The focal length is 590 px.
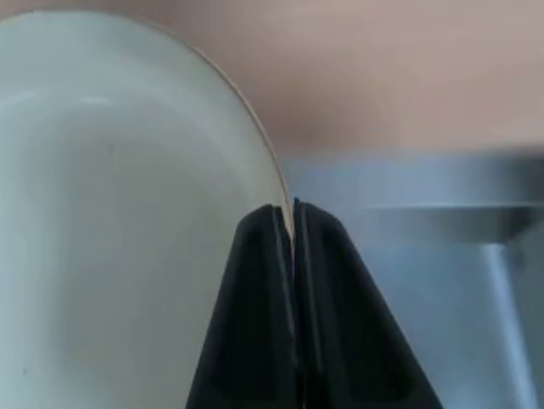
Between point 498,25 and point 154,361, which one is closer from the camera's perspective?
point 154,361

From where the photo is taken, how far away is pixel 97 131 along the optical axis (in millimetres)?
169

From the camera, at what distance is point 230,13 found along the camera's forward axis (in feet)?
0.848

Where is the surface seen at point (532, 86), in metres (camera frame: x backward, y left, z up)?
(-0.229, -0.099, 0.045)

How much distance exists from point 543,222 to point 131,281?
18.85 inches

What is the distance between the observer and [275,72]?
24.9 centimetres

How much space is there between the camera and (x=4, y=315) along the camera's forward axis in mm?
167

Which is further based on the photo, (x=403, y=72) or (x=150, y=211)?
(x=403, y=72)

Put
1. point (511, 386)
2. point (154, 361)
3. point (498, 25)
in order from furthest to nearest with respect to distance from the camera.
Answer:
point (511, 386)
point (498, 25)
point (154, 361)

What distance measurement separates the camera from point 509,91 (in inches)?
9.06

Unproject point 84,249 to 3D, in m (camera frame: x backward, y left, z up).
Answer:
(-0.168, 0.055, -0.013)

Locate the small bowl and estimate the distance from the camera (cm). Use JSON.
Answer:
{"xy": [16, 275], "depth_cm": 16.9}

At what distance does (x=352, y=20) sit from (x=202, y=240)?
135 millimetres

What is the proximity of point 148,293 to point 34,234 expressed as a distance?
41mm

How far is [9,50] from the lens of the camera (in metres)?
0.163

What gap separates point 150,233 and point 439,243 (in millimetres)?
709

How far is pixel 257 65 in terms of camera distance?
25.1 cm

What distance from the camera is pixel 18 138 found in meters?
0.172
